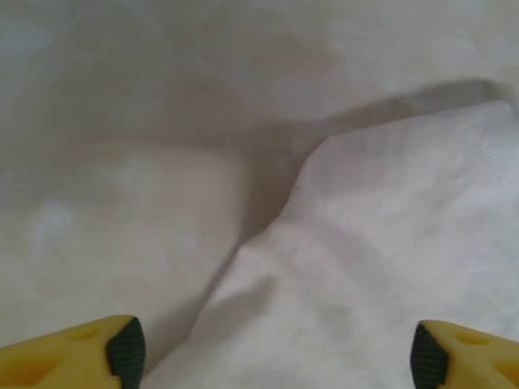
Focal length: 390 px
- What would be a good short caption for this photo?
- Pale cloth beneath a robot gripper
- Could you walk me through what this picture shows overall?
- A pale, slightly pinkish cloth lies crumpled on a smooth, mottled beige surface, filling much of the lower right. Two yellow gripper fingers with dark tips poke in from the bottom corners. The lighting is dim, and a soft shadow runs along the edge of the cloth.
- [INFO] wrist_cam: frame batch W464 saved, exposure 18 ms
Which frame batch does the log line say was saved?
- The log line says frame batch W464 was saved.
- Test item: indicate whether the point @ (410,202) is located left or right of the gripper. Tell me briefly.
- Going by the photo, right.
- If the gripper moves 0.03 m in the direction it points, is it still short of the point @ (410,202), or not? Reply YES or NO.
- YES
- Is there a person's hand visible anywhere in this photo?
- No, there is no hand in view.
